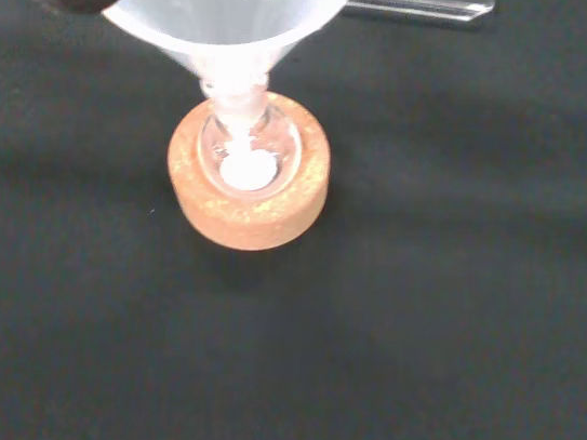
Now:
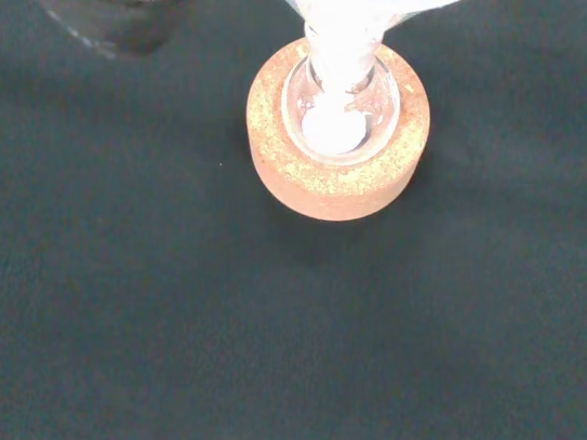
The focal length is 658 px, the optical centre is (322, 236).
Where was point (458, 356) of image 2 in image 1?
[375, 358]
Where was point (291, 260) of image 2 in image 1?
[219, 288]
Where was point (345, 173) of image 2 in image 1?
[258, 205]
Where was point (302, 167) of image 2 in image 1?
[220, 202]
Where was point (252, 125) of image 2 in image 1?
[174, 172]
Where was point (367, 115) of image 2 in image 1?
[275, 155]
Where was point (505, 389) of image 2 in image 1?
[418, 383]
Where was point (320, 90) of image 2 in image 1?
[228, 136]
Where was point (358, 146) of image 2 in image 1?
[270, 182]
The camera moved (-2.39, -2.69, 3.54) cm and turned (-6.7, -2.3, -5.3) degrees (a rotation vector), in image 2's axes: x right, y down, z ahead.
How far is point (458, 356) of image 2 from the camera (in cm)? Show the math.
Match in image 1: (375, 358)
Lens distortion: small
With the camera's turn undone = (375, 358) rotated by (6.7, 2.3, 5.3) degrees = (393, 286)
Parallax in y = 286 - 356 = -70 px
Pixels from centre = 286 - 236 = 50 px
Depth = (focal length * move down - pixels from centre * move ahead) / parallax = (658 * (-2.69) - 50 * 3.54) / (-70) = (-1770.02 - 177) / (-70) = -1947.02 / (-70) = 27.8 cm
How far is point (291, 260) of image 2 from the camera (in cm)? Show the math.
Match in image 1: (219, 288)
Lens distortion: small
With the camera's turn undone = (219, 288) rotated by (6.7, 2.3, 5.3) degrees = (245, 203)
Parallax in y = 203 - 260 = -57 px
Pixels from centre = 203 - 236 = -33 px
Depth = (focal length * move down - pixels from centre * move ahead) / parallax = (658 * (-2.69) - (-33) * 3.54) / (-57) = (-1770.02 - (-116.82)) / (-57) = -1653.2 / (-57) = 29.0 cm
